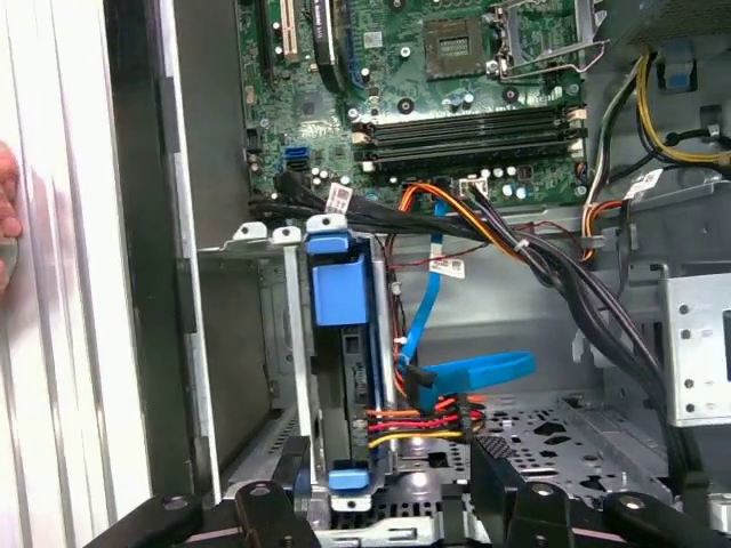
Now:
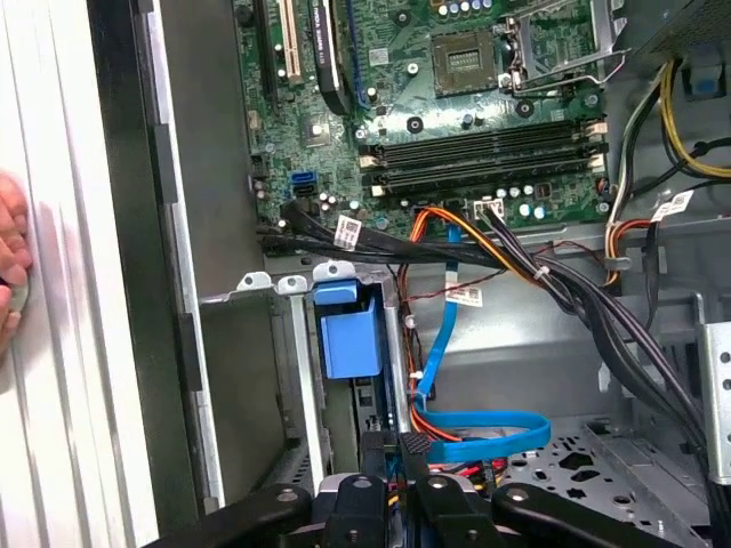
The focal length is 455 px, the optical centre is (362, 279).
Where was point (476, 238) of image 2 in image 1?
[461, 211]
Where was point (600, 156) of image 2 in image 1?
[579, 141]
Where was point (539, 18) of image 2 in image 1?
[526, 10]
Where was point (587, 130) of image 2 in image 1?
[568, 116]
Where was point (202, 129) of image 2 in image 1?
[202, 94]
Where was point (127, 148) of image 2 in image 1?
[133, 98]
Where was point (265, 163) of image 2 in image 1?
[259, 138]
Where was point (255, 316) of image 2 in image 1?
[245, 285]
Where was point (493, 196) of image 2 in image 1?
[478, 175]
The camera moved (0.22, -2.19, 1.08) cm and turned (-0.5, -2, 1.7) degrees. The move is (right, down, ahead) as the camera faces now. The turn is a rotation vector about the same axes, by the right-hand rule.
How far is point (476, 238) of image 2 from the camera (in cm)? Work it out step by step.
Same point in image 1: (461, 211)
Lens distortion: small
With the camera's turn undone = (461, 211) rotated by (0.5, 2, -1.7) degrees = (476, 203)
Shift in y = 203 - 238 = -35 px
Pixels from centre = 203 - 279 = -76 px
Depth = (focal length * move down - pixels from centre * move ahead) / shift = (455 * (-2.19) - (-76) * 1.08) / (-35) = (-996.45 - (-82.08)) / (-35) = -914.37 / (-35) = 26.1 cm
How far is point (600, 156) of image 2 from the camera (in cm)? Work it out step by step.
Same point in image 1: (579, 141)
Lens distortion: small
With the camera's turn undone = (579, 141) rotated by (0.5, 2, -1.7) degrees = (595, 127)
Shift in y = 127 - 156 = -29 px
Pixels from centre = 127 - 279 = -152 px
Depth = (focal length * move down - pixels from centre * move ahead) / shift = (455 * (-2.19) - (-152) * 1.08) / (-29) = (-996.45 - (-164.16)) / (-29) = -832.29 / (-29) = 28.7 cm
